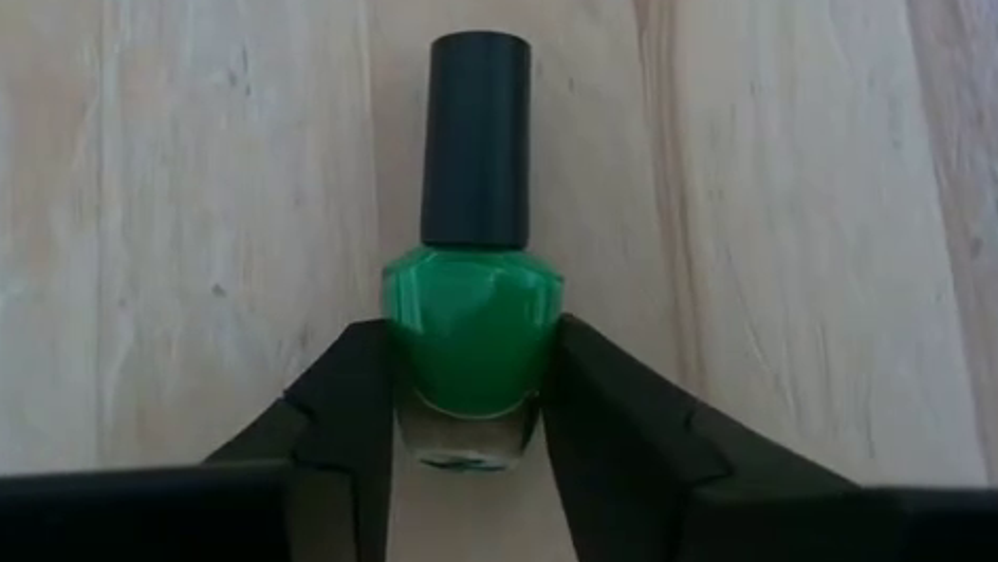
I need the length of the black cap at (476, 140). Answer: Roughly 29 mm
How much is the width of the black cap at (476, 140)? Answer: Roughly 14 mm
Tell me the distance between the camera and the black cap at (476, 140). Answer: Roughly 88 mm
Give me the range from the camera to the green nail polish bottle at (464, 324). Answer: Roughly 85 mm
